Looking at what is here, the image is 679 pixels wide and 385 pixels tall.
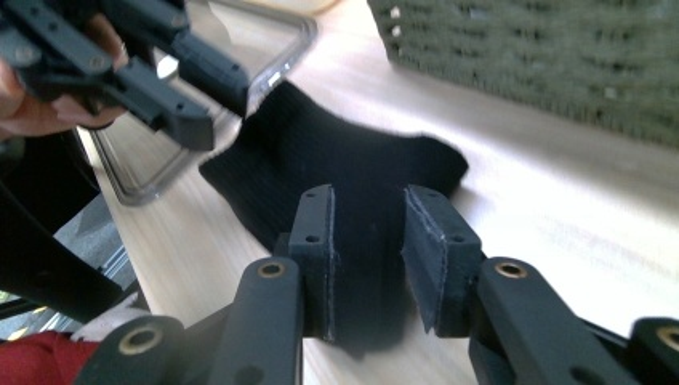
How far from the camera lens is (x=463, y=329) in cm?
7.5

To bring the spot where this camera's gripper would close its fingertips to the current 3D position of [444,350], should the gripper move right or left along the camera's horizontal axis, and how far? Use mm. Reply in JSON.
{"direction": "right", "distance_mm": 29}

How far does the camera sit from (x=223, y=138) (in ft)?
0.810

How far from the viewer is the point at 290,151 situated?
7.22 inches

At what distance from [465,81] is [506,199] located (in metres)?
0.069

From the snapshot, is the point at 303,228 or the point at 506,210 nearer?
the point at 303,228

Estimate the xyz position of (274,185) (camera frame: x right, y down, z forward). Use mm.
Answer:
(-33, -3, 180)

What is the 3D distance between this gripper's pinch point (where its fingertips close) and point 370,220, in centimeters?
3.2

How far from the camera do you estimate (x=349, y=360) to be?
124mm

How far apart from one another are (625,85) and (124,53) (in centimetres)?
22.6

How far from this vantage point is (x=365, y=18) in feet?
0.836

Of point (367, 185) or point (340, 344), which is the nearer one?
point (340, 344)

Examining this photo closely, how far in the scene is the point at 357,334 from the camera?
0.389ft

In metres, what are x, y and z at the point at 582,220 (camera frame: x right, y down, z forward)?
(0.089, 0.011, 0.126)

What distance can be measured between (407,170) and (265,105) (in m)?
0.083

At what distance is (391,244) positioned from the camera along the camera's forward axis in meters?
0.131

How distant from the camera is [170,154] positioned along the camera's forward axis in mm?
266

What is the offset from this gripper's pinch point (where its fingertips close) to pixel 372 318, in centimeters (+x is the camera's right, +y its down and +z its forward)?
(0.3, 3.7, 0.7)

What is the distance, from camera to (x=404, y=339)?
12.2 cm

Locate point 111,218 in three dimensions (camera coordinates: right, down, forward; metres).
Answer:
(-0.937, 0.115, 1.424)

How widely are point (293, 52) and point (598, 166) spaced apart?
0.214 metres

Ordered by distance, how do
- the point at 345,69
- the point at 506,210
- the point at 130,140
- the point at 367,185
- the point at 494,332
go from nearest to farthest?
the point at 494,332 → the point at 506,210 → the point at 367,185 → the point at 345,69 → the point at 130,140

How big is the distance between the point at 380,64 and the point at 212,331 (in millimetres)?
196

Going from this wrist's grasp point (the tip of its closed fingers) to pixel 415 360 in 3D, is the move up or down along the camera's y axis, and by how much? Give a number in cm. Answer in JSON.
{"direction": "down", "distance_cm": 5.5}

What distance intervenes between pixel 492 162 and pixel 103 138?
34.2cm

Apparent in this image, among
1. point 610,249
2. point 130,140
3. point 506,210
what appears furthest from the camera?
point 130,140
